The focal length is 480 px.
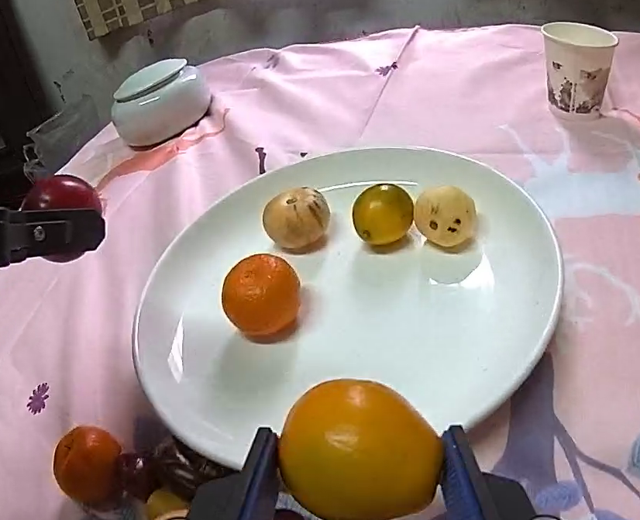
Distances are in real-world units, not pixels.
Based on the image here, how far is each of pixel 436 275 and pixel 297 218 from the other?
3.87 inches

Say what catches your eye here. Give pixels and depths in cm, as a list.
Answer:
- white plate (447, 349): 24.3 cm
- firm orange (360, 450): 9.9 cm

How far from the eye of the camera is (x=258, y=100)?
1.947ft

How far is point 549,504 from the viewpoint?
0.555ft

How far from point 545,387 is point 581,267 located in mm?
89

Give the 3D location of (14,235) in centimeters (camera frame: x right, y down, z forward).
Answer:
(-11.1, -1.2, 14.7)

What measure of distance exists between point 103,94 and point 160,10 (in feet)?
1.47

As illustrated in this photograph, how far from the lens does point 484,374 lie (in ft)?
0.71

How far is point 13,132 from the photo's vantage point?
1456mm

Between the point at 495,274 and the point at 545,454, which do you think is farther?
the point at 495,274

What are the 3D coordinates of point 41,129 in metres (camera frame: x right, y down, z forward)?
(-0.721, -0.354, 1.052)

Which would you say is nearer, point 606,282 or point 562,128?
point 606,282

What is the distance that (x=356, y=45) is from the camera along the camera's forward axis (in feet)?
2.15

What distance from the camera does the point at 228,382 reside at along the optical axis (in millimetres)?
266

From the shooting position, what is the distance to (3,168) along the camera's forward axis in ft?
4.91

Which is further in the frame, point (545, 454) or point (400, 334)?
point (400, 334)

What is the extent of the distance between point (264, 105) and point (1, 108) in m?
1.42

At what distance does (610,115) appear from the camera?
0.38 m
